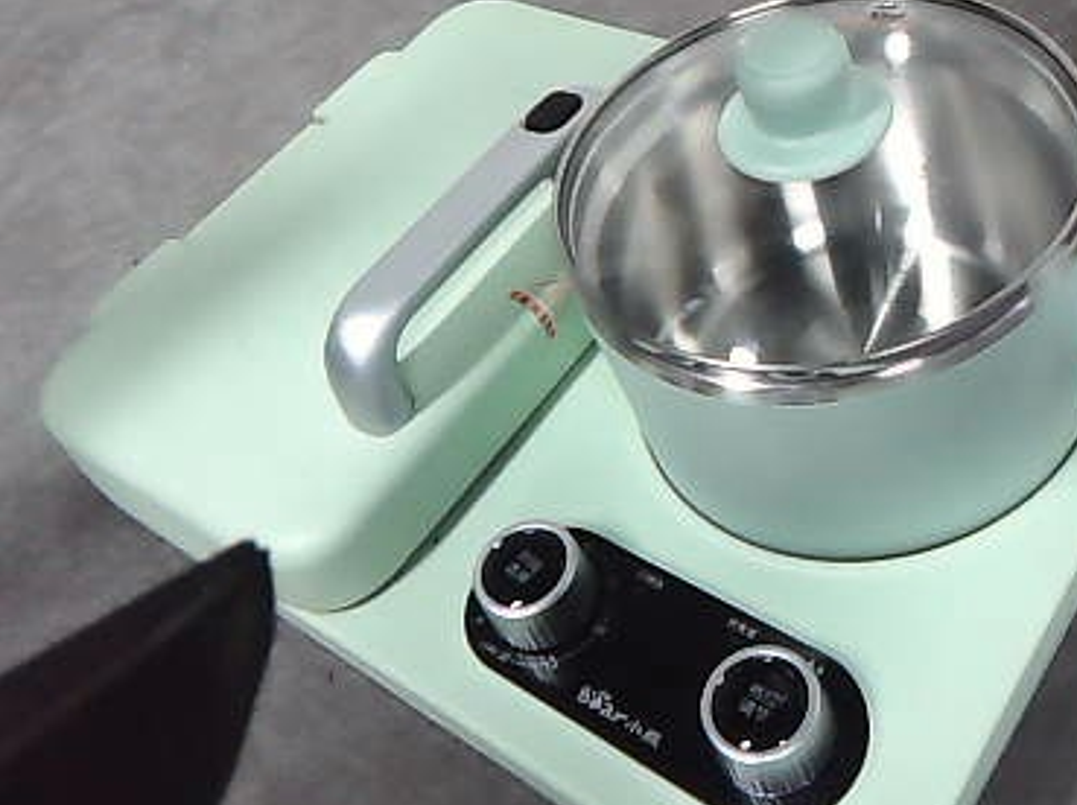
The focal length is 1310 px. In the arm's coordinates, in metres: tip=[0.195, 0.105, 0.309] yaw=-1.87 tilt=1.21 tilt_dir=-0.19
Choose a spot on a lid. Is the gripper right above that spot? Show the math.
Lid: pixel (818, 202)
Going straight down, the gripper lands: below the picture
Error right in the picture: about -0.007 m
Error up in the picture: about 0.204 m
Picture right, in the arm's axes = (cos(yaw), sin(yaw)) = (cos(-1.87), sin(-1.87)) = (-0.295, -0.956)
Picture up, in the arm's axes = (-sin(yaw), cos(yaw)) = (0.956, -0.295)
Move = error right * picture right + error up * picture up = -0.007 * (-0.295, -0.956) + 0.204 * (0.956, -0.295) = (0.197, -0.053) m
Goal = tip + move = (0.195, 0.105) + (0.197, -0.053) = (0.392, 0.052) m
Distance to move = sqrt(0.197^2 + (-0.053)^2) = 0.204 m
Lined up (within 0.02 m)? 0.204 >= 0.02, so no
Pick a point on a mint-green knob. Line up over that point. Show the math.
Mint-green knob: pixel (804, 115)
Going straight down, the gripper lands: below the picture
Error right in the picture: about -0.006 m
Error up in the picture: about 0.217 m
Picture right, in the arm's axes = (cos(yaw), sin(yaw)) = (cos(-1.87), sin(-1.87)) = (-0.295, -0.956)
Picture up, in the arm's axes = (-sin(yaw), cos(yaw)) = (0.956, -0.295)
Move = error right * picture right + error up * picture up = -0.006 * (-0.295, -0.956) + 0.217 * (0.956, -0.295) = (0.209, -0.058) m
Goal = tip + move = (0.195, 0.105) + (0.209, -0.058) = (0.404, 0.047) m
Distance to move = sqrt(0.209^2 + (-0.058)^2) = 0.217 m
Lined up before the move (within 0.02 m)? 0.217 >= 0.02, so no
